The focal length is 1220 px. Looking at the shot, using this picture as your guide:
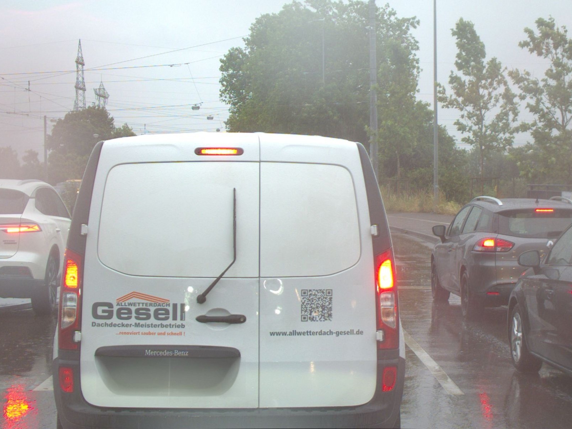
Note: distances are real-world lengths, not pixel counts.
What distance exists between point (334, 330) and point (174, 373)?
777 mm

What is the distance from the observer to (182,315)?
5767mm

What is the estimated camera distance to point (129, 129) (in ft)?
18.9

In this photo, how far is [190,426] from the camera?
5723mm

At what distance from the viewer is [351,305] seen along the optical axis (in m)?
5.83

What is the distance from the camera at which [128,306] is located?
19.0 feet

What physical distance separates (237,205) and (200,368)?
78 cm

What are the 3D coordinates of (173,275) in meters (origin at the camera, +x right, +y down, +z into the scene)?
(-0.53, 0.29, 5.78)

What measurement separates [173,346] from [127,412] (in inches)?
14.7

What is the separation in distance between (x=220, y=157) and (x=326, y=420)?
1330mm

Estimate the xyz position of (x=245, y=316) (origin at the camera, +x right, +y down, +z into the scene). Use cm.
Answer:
(-19, 48, 576)

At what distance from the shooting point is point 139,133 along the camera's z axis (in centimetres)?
578

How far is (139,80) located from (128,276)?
3.02 feet

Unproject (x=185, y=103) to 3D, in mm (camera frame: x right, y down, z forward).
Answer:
(-478, -522, 5795)

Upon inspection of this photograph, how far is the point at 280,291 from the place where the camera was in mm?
5792

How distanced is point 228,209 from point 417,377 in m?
1.19

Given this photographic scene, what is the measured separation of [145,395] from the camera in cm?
579

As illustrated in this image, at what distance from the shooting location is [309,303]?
5779mm
